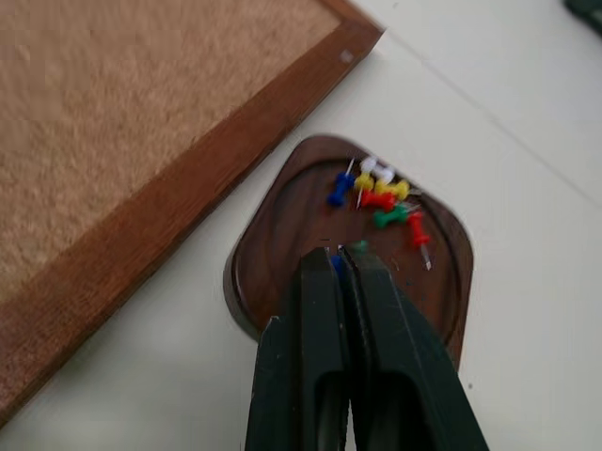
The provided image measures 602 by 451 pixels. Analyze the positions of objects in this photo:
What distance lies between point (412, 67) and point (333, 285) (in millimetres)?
194

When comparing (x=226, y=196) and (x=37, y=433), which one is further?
(x=226, y=196)

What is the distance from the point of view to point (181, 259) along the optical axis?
0.369 feet

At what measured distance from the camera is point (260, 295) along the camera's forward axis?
0.367 ft

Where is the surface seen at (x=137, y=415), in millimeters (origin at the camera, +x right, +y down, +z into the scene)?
(-40, 49, 93)

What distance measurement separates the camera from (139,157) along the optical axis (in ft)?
0.379

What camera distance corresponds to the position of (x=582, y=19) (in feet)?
1.348

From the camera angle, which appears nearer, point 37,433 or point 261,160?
point 37,433

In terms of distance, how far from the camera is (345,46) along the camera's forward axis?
0.182 meters

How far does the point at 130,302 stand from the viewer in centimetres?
10.2

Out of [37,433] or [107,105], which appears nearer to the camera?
[37,433]

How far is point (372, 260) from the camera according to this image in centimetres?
8.3

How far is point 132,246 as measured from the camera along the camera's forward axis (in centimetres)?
10.2

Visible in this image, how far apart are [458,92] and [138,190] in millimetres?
212

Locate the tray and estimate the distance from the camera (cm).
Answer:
(283,236), 12.5 cm

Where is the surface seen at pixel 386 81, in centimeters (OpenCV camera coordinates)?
(5.0, -8.0, 20.4)

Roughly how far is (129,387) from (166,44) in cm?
11.9

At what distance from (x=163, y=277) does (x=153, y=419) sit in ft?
0.123
